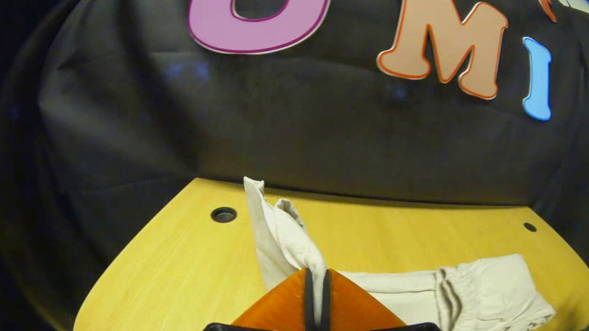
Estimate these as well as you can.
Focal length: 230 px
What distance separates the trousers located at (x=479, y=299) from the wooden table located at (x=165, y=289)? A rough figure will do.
The distance is about 49cm.
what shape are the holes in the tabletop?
Round
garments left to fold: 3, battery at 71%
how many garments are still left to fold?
There are 3 garments left to fold.
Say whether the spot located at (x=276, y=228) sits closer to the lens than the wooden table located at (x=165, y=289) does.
yes
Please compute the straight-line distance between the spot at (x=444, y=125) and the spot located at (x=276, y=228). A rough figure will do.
I get 42cm.
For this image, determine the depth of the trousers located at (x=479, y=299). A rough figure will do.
Maybe 21cm.
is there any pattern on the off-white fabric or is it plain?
The off-white fabric is plain, with just some creases and folds.
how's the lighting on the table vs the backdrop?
The tabletop is brightly lit while the backdrop behind it stays dark.
